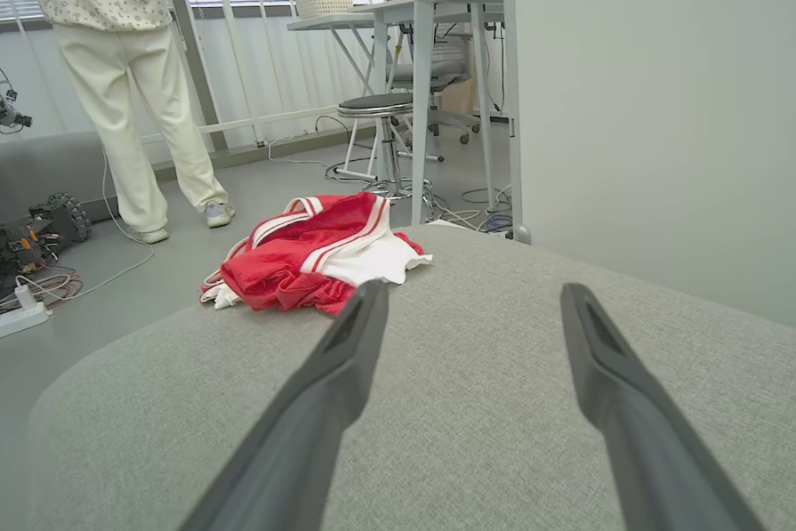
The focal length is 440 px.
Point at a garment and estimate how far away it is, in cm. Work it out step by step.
Location: (308, 251)
Edge pixels: (214, 302), (388, 223)
Size in the image = √((388 - 214)² + (302 - 223)²) = 191 px
True size ≈ 20.6 cm
Distance from the camera = focal length × true size / size in the image = 440 × 20.6 / 191 = 47.5 cm
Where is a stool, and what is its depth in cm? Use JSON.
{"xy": [374, 109], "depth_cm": 144.5}
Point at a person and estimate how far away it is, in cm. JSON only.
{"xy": [125, 68], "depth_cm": 150.1}
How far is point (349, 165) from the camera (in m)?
2.50
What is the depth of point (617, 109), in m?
0.64
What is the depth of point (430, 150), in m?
2.74
